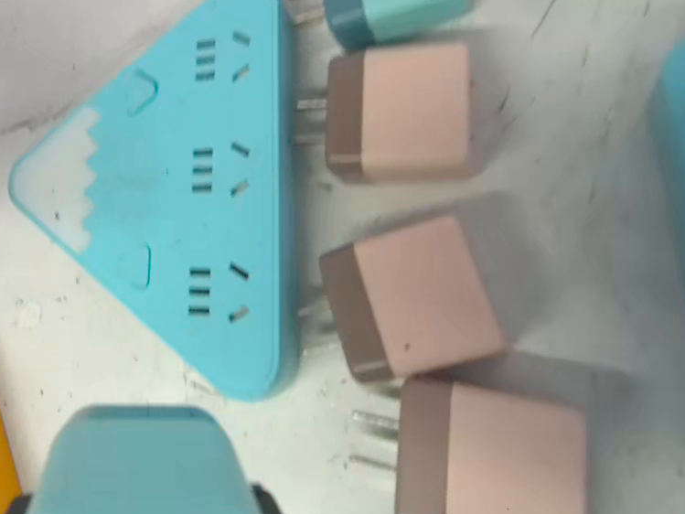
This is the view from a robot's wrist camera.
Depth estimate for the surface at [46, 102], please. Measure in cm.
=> 29.8 cm
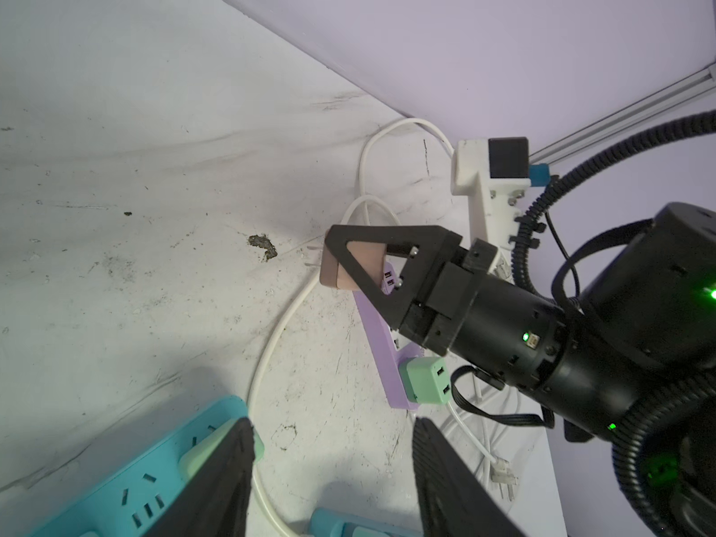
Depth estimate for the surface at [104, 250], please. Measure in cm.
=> 21.6 cm
